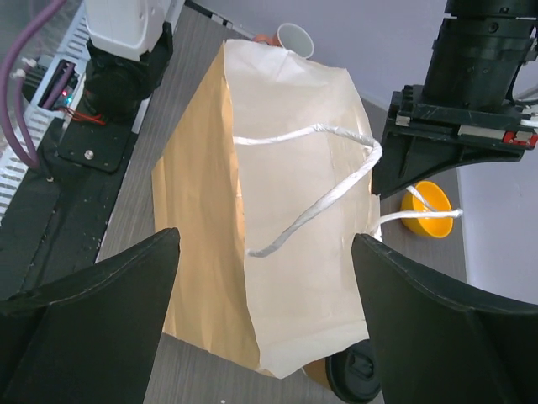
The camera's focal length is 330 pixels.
Q1. How much farther forward along the gripper's axis is the black lid at (350, 368) than the fingertips? Give it in inches. Just the number.
A1. 0.6

Q2. How far must I translate sideways so my jaws align with the black lid at (350, 368)? Give it in inches. Just the number. Positive means right.
A2. 3.8

